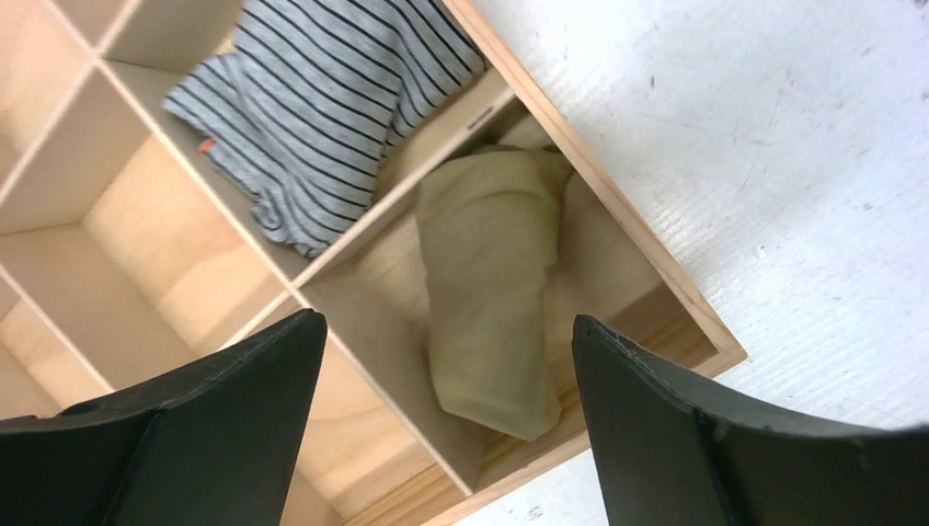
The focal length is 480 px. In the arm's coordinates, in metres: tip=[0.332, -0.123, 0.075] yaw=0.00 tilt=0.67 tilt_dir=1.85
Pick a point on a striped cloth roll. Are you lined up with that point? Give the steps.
Striped cloth roll: at (343, 68)
Spot straight below the gripper: (463, 298)
Gap right in the picture ≈ -0.039 m
Gap up in the picture ≈ 0.079 m
Picture right, in the arm's axes = (cos(yaw), sin(yaw)) = (cos(0.00), sin(0.00)) = (1.000, 0.000)
Picture up, in the arm's axes = (-sin(yaw), cos(yaw)) = (0.000, 1.000)
Move = gap right * picture right + gap up * picture up = -0.039 * (1.000, 0.000) + 0.079 * (0.000, 1.000) = (-0.039, 0.079) m
New position = tip + move = (0.332, -0.123) + (-0.039, 0.079) = (0.293, -0.044) m
Distance to move = sqrt((-0.039)^2 + 0.079^2) = 0.088 m
Lined up (within 0.02 m)? 0.088 >= 0.02, so no
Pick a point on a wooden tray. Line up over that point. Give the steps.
Wooden tray: at (146, 276)
Spot straight below the gripper: (463, 298)
Gap right in the picture ≈ -0.180 m
Gap up in the picture ≈ -0.013 m, ignoring height (the point only appears above the landing spot because of the viewpoint)
Picture right, in the arm's axes = (cos(yaw), sin(yaw)) = (cos(0.00), sin(0.00)) = (1.000, 0.000)
Picture up, in the arm's axes = (-sin(yaw), cos(yaw)) = (0.000, 1.000)
Move = gap right * picture right + gap up * picture up = -0.180 * (1.000, 0.000) + (-0.013) * (0.000, 1.000) = (-0.180, -0.013) m
New position = tip + move = (0.332, -0.123) + (-0.180, -0.013) = (0.152, -0.136) m
Distance to move = sqrt((-0.180)^2 + (-0.013)^2) = 0.180 m
Lined up already (within 0.02 m)? 0.180 >= 0.02, so no
